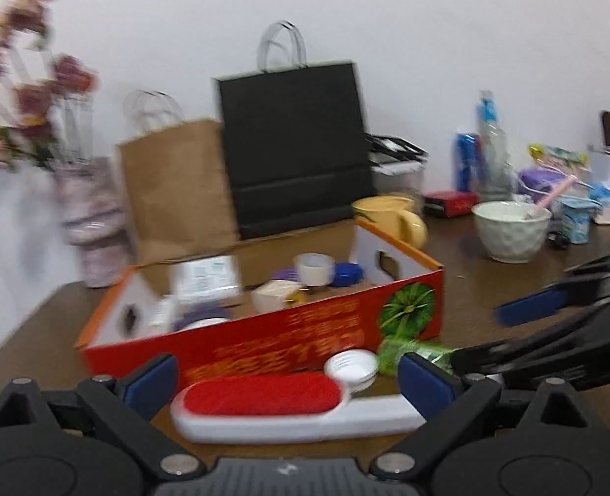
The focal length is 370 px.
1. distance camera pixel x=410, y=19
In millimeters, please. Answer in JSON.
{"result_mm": 691}
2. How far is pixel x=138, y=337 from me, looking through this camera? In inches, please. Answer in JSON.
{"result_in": 14.9}
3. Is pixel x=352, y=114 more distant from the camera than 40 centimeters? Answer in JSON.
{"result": true}
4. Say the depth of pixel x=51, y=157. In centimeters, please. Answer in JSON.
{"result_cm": 54.7}
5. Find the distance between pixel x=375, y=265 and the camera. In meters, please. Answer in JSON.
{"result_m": 0.472}
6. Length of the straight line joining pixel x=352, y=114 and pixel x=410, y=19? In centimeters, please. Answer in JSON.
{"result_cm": 32.4}
